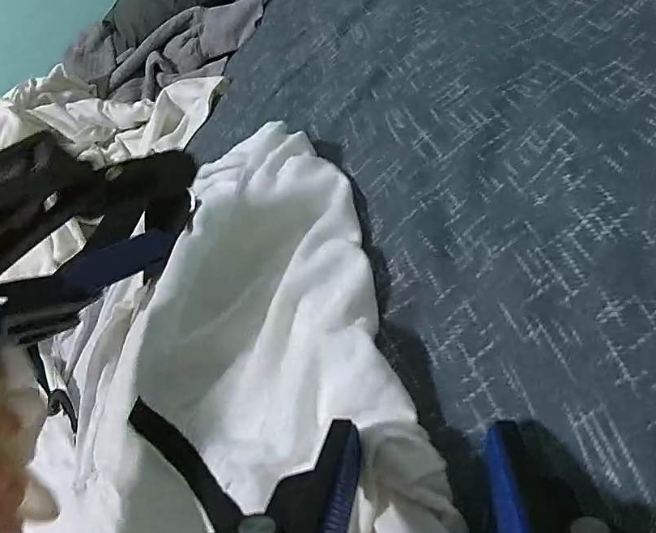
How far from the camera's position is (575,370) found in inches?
3.94

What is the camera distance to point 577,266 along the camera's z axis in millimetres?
111

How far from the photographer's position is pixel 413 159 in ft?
0.58

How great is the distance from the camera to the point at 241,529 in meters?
0.08

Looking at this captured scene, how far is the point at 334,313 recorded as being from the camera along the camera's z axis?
15.4cm

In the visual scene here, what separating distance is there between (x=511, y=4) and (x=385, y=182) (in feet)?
0.32

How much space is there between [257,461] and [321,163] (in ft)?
0.39

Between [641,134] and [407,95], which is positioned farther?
[407,95]

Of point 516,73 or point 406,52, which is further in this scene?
point 406,52

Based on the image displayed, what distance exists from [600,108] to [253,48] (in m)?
0.38

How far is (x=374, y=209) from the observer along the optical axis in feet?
0.58

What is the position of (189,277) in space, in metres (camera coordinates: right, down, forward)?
(-0.058, 0.004, 0.204)

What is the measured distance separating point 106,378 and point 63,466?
0.09 m

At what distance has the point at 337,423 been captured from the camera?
0.375 feet

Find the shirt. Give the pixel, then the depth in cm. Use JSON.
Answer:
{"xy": [278, 320], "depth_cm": 17.2}

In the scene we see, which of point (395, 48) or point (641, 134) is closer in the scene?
point (641, 134)

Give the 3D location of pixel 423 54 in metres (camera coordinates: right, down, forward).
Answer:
(0.040, -0.096, 0.209)

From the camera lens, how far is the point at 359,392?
5.15 inches
